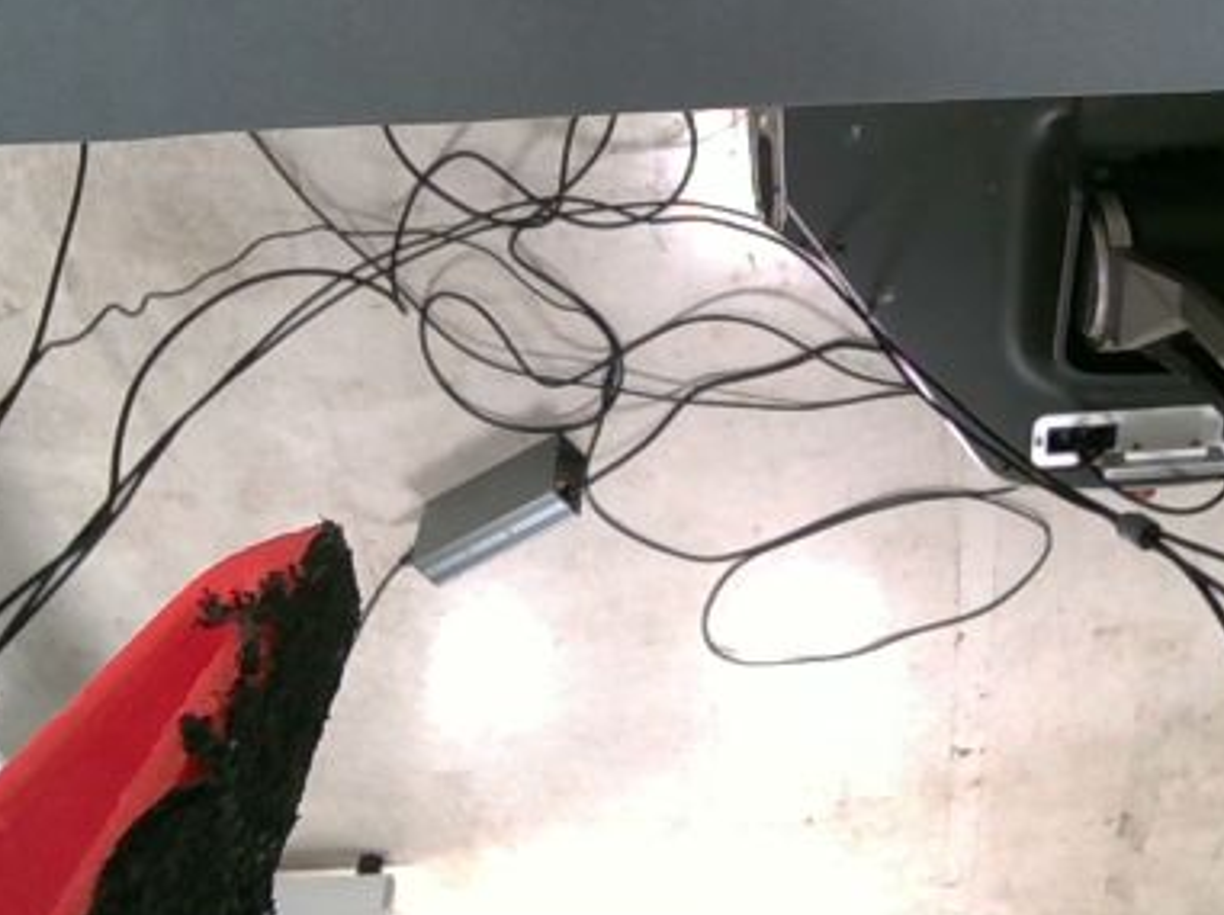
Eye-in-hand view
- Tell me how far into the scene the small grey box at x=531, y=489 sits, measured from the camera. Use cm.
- I'd say 137.2 centimetres.
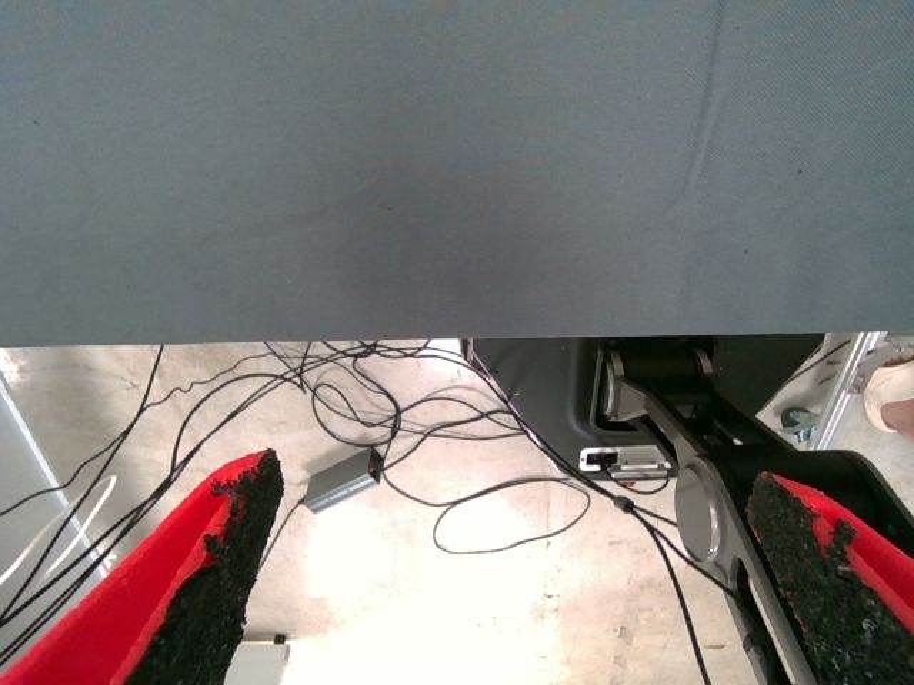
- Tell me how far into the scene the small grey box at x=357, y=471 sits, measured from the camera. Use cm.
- I'd say 137.3 centimetres.
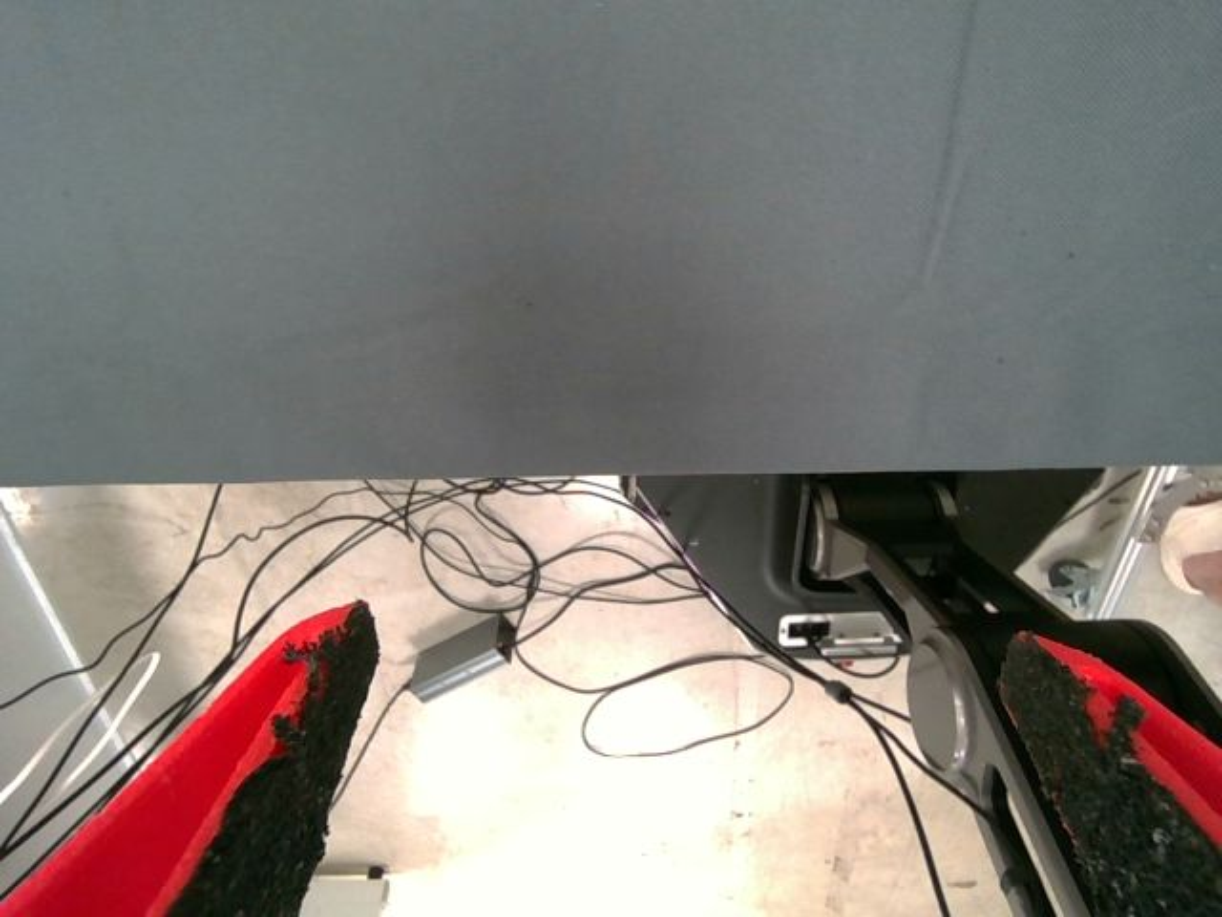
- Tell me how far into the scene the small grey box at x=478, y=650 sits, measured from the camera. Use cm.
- I'd say 136.3 centimetres.
